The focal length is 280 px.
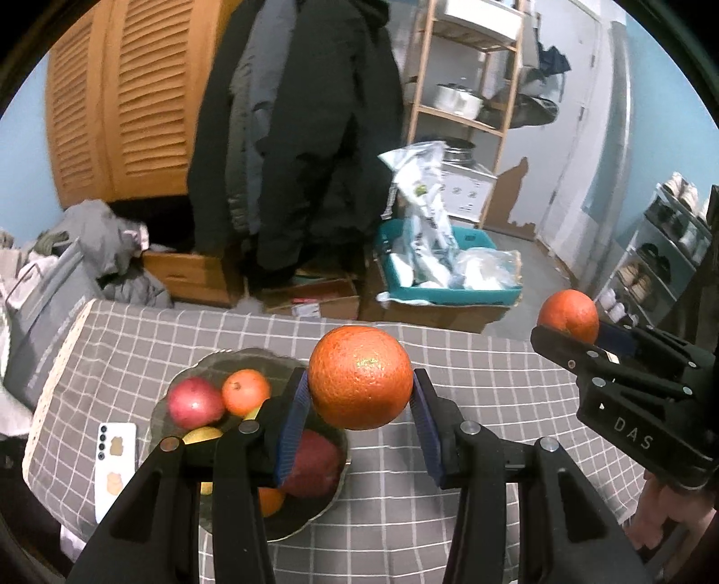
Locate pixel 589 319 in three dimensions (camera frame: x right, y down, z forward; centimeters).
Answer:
(14.1, 1.0, 12.3)

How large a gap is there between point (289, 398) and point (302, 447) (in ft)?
0.583

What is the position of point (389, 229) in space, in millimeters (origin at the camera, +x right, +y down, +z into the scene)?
(84, -196, 714)

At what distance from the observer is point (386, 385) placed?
0.100 metres

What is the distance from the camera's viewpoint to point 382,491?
25.2cm

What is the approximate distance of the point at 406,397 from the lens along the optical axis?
10.7 cm

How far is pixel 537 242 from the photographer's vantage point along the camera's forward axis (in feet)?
5.649

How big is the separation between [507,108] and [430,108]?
0.829ft

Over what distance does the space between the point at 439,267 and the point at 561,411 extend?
0.428 meters

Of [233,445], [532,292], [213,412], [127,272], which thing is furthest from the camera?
[532,292]

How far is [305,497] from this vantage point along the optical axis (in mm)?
233

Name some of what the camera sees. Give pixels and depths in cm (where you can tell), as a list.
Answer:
- grey checked tablecloth (494, 404): 37.6 cm
- red apple (195, 402): 25.4 cm
- white phone (116, 467)
- wooden shelf (458, 119): 62.5 cm
- glass fruit bowl (215, 359)

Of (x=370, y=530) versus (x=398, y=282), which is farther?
(x=398, y=282)

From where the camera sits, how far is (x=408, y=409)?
0.336 meters

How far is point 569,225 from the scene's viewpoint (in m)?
1.426

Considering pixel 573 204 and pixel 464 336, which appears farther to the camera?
pixel 573 204

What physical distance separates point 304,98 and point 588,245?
6.046ft

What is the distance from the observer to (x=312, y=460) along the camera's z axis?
0.223 meters
